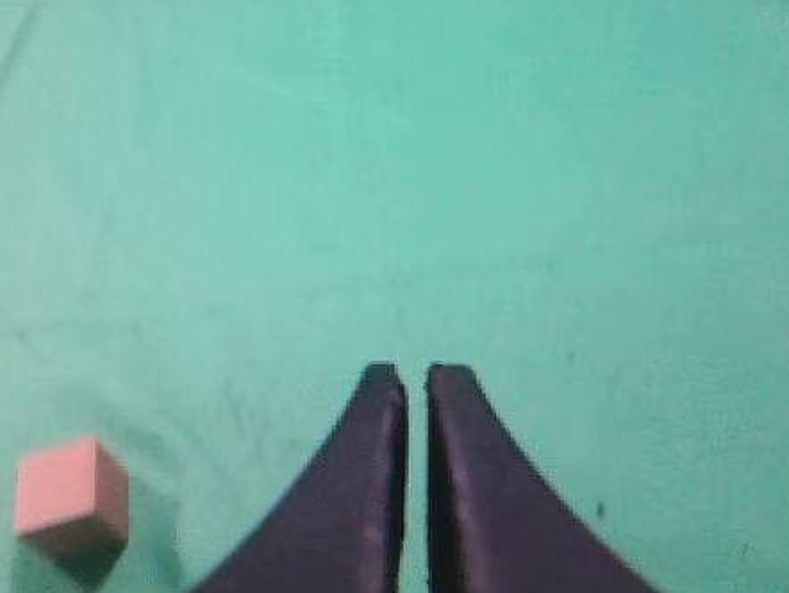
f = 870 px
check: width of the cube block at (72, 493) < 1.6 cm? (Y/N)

N.

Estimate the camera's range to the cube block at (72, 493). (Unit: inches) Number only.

12.5

